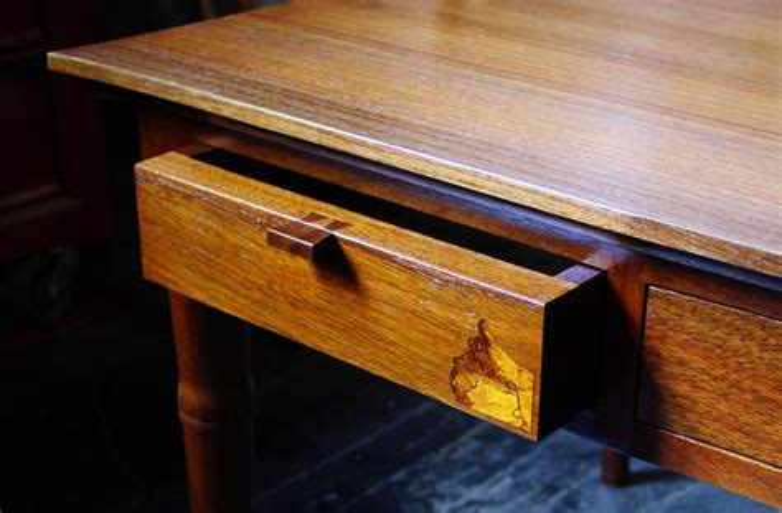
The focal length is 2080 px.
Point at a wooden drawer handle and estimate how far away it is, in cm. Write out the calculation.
Location: (307, 236)
Edges: (266, 238), (347, 225)
Apparent span = sqrt((347 - 266)^2 + (238 - 225)^2) = 82 px
True span: about 6.5 cm
Distance = focal length * true span / apparent span = 2080 * 6.5 / 82 = 164.9 cm
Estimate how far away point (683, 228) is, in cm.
150.0
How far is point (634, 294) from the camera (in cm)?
159.4
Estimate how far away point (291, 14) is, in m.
2.096
